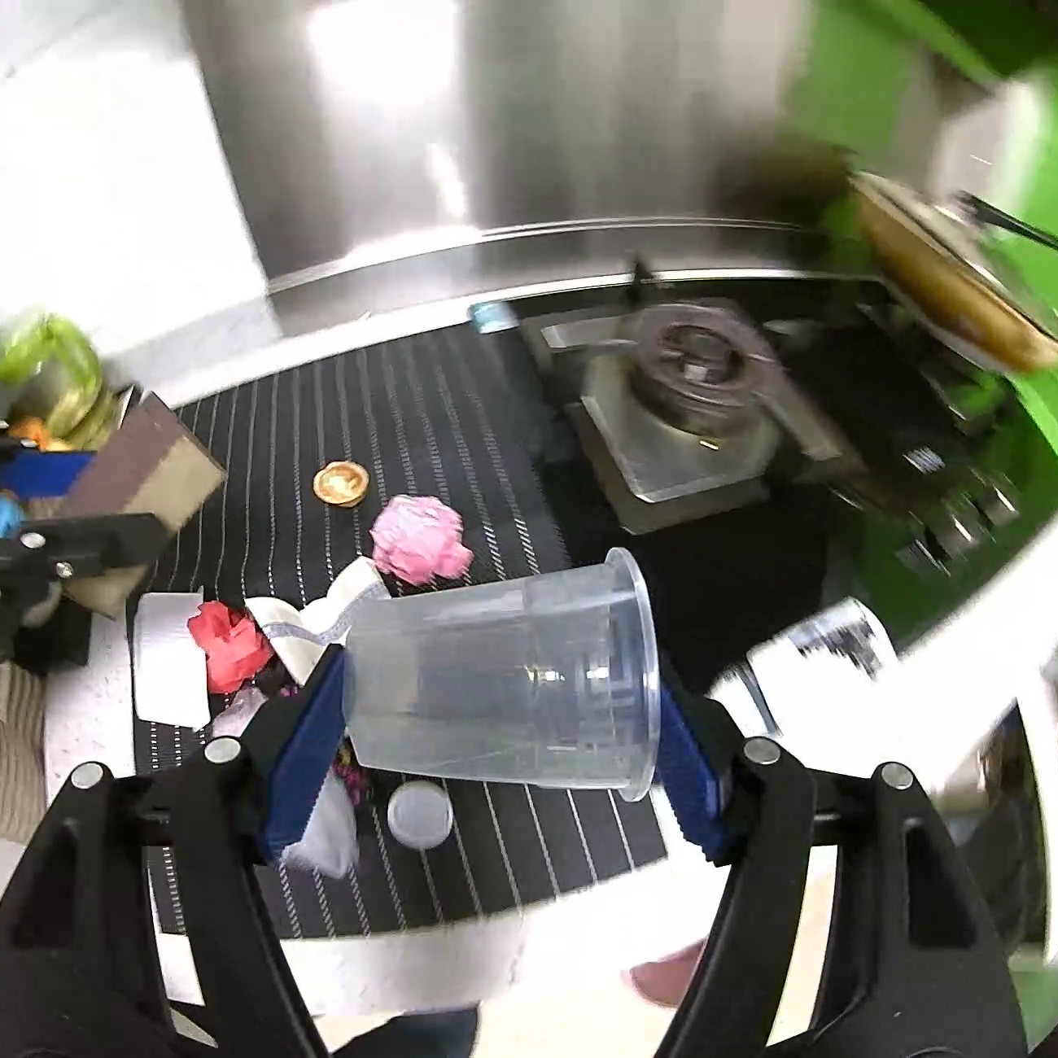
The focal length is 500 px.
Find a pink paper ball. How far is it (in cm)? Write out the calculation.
Position in the image: (420, 538)
Edge pixels: (373, 543), (462, 537)
Apparent size = √((462 − 373)² + (543 − 537)²) = 89 px
Actual size ≈ 4.9 cm
Depth = focal length × actual size / apparent size = 500 × 4.9 / 89 = 27.5 cm
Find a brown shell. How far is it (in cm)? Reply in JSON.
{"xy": [340, 485], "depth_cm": 32.1}
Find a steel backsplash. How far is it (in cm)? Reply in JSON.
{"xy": [489, 122], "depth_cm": 31.5}
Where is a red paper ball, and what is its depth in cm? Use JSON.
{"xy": [229, 643], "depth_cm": 23.4}
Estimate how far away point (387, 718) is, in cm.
10.7
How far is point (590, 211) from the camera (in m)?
0.405
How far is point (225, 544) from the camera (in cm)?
31.6
